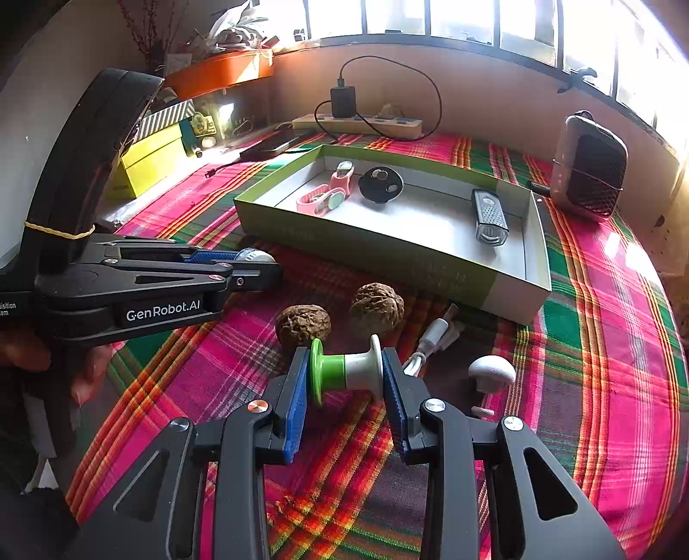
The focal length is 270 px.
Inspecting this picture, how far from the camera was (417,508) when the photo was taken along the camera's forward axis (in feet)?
0.281

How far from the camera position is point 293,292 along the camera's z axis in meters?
0.178

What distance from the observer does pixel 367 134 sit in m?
0.429

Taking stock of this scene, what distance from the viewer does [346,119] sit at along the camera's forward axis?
1.424ft

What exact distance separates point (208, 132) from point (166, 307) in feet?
1.986

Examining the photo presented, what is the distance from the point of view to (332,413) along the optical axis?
4.80 inches

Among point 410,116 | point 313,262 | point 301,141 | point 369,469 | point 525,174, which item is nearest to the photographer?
point 369,469

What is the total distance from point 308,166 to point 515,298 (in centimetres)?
24.6

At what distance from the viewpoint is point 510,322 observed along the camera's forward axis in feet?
0.486

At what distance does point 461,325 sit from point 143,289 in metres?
0.162

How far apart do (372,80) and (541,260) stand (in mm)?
530

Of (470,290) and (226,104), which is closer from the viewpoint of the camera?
(470,290)

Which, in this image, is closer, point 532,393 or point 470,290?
point 532,393

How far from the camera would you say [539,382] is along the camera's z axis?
11.9cm

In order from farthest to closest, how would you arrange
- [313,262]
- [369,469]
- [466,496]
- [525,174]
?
[525,174] → [313,262] → [369,469] → [466,496]

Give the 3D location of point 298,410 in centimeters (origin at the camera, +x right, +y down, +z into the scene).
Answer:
(-1.5, 4.2, 8.4)

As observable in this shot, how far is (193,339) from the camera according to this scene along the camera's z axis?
0.154 meters

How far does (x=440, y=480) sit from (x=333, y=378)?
0.069 m

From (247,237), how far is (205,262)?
8.1 cm

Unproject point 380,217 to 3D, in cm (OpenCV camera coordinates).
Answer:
(3.4, -6.4, 22.9)

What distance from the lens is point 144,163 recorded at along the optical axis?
341mm

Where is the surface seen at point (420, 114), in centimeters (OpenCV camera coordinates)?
(16.6, -37.3, 45.9)

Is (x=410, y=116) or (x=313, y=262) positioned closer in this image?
(x=313, y=262)
